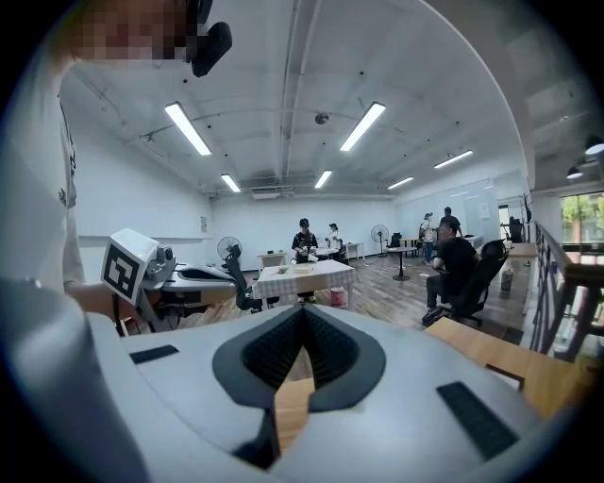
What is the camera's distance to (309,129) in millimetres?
2994

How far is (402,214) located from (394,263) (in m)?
2.868

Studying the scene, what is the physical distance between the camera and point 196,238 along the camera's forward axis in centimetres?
435.5

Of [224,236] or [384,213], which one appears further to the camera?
[384,213]

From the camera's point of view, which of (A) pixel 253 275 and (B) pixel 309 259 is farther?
(A) pixel 253 275

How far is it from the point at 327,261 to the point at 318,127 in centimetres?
313.7

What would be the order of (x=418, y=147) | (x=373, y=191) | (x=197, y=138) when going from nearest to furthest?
(x=197, y=138) → (x=418, y=147) → (x=373, y=191)

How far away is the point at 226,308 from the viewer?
258.7cm

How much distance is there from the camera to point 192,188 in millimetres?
3967

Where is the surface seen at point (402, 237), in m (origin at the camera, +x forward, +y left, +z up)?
(6.151, -4.799, 0.003)

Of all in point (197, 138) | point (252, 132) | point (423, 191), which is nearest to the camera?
point (197, 138)

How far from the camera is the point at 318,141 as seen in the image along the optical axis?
347.6 centimetres

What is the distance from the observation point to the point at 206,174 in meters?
3.849

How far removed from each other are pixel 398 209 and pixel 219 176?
25.993 feet

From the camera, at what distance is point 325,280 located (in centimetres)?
176.3

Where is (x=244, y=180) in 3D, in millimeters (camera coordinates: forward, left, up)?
(5035, 2270, 2180)

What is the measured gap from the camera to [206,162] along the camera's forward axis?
3.257 metres

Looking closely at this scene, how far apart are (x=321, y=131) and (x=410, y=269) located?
4685 millimetres

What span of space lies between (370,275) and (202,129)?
5.488 meters

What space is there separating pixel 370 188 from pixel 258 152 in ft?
16.631

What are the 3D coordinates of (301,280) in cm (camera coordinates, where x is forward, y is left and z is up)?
(172.5, 3.1, -53.9)

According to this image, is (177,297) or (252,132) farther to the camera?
(252,132)

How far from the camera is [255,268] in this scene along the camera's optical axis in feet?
18.345
